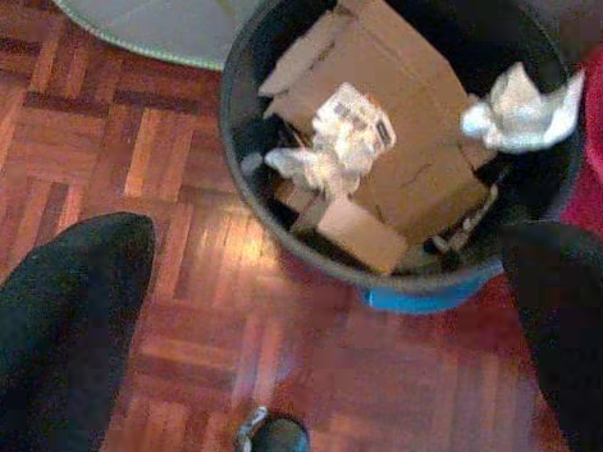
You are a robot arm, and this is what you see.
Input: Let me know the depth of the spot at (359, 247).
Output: The depth is 455 millimeters.
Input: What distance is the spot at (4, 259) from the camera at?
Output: The camera is 690 millimeters from the spot at (4, 259).
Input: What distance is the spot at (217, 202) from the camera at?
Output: Estimated at 697 millimeters.
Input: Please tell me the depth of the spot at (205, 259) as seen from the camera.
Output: Depth: 684 millimeters.
